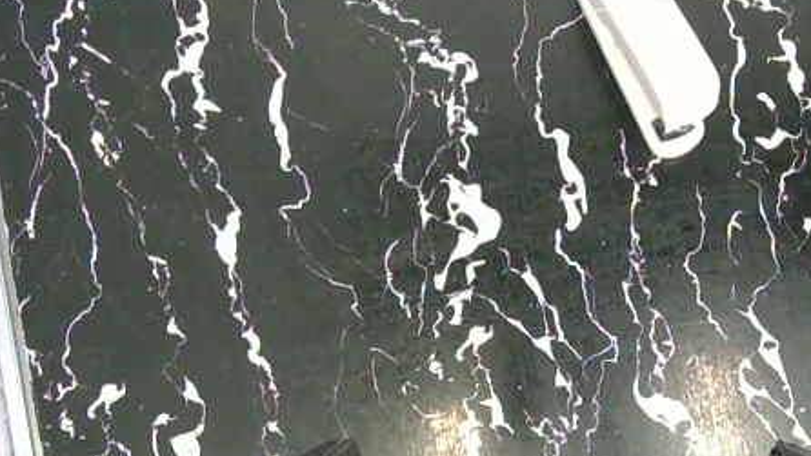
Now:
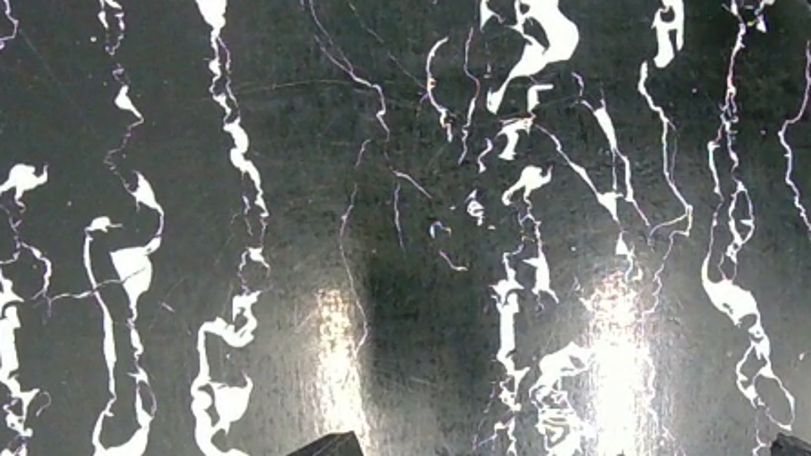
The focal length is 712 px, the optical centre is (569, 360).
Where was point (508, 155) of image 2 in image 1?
[456, 321]
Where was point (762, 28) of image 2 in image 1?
[654, 182]
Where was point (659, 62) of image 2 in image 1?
[569, 227]
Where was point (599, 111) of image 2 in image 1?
[525, 274]
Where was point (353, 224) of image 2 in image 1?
[342, 393]
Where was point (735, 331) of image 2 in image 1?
[673, 437]
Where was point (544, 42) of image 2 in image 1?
[474, 229]
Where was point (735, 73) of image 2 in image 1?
[636, 223]
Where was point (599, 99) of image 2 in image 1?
[524, 264]
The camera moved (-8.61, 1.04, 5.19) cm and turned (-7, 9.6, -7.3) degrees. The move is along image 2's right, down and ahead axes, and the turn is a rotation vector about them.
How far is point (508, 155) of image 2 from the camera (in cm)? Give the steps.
Same point in image 1: (456, 321)
Lens distortion: small
With the camera's turn undone = (456, 321) rotated by (7, -9.6, 7.3) degrees = (339, 206)
Disparity in x = 339 − 508 = -169 px
Pixels from centre = 339 − 569 = -230 px
Depth = (focal length × move right − pixels from centre × move ahead) / disparity = (712 × (-8.61) − (-230) × 5.19) / (-169) = (-6130.32 − (-1193.7)) / (-169) = -4936.62 / (-169) = 29.2 cm
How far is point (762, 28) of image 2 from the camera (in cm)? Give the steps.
Same point in image 1: (654, 182)
Lens distortion: small
With the camera's turn undone = (654, 182) rotated by (7, -9.6, 7.3) degrees = (564, 93)
Disparity in x = 564 − 762 = -198 px
Pixels from centre = 564 − 569 = -5 px
Depth = (focal length × move right − pixels from centre × move ahead) / disparity = (712 × (-8.61) − (-5) × 5.19) / (-198) = (-6130.32 − (-25.95)) / (-198) = -6104.37 / (-198) = 30.8 cm
